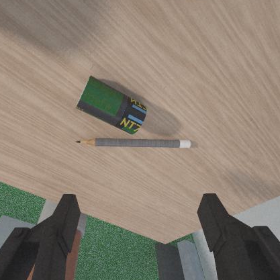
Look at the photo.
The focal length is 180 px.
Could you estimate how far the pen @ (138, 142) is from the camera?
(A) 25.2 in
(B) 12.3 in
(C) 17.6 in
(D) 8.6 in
D
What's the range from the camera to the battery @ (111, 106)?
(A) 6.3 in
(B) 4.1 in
A
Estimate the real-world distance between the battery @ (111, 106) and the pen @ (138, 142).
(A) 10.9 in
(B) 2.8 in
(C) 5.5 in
B
